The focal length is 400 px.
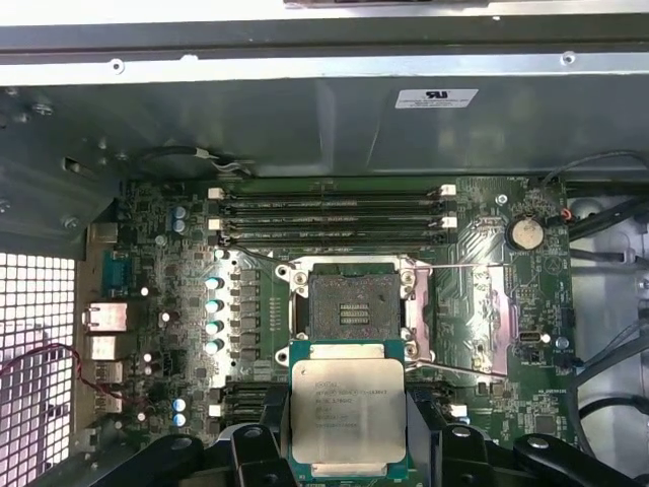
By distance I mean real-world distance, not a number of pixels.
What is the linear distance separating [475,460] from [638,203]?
0.857 feet

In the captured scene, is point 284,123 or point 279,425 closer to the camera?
point 279,425

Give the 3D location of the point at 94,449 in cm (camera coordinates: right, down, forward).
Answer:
(-13.4, 11.9, 23.5)

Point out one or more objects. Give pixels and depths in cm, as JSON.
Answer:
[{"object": "board", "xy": [487, 203], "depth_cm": 26.7}, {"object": "cpu", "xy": [347, 411], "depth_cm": 15.2}]

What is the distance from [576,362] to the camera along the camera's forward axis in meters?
0.24

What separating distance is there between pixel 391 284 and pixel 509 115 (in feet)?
0.40

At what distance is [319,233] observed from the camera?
26.6 cm

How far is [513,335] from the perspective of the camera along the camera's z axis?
25.9 centimetres

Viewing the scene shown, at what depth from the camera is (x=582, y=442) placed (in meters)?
0.25

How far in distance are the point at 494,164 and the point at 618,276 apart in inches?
4.79

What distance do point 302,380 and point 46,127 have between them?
149 mm

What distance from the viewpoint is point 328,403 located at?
153mm

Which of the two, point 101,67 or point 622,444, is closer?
point 101,67

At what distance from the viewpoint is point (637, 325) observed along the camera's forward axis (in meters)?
0.27

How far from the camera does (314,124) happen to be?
18.9 centimetres

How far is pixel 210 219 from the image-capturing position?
25.4cm

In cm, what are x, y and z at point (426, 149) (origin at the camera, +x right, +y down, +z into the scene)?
(5.8, -5.5, 22.3)

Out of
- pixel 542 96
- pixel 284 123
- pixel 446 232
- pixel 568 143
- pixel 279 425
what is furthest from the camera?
pixel 446 232
